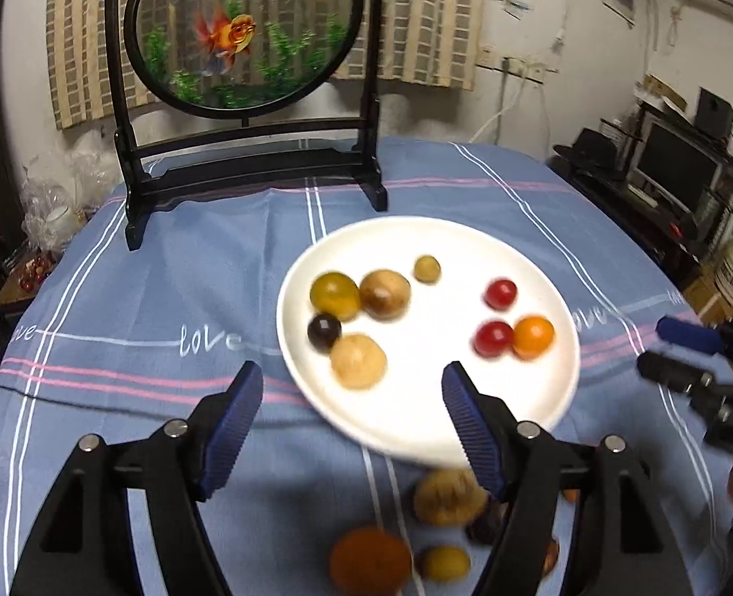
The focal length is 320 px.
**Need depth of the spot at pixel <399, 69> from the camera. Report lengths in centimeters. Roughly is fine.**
81cm, roughly.

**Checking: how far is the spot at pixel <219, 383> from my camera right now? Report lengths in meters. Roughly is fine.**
Roughly 0.22m.

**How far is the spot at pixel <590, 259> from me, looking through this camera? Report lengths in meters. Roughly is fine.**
It's about 0.36m away.

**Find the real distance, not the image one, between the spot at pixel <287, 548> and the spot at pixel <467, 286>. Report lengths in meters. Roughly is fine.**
Somewhere around 0.27m.

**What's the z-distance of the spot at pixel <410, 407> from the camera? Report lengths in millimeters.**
About 220mm from the camera.

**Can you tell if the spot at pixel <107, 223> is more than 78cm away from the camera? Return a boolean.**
False

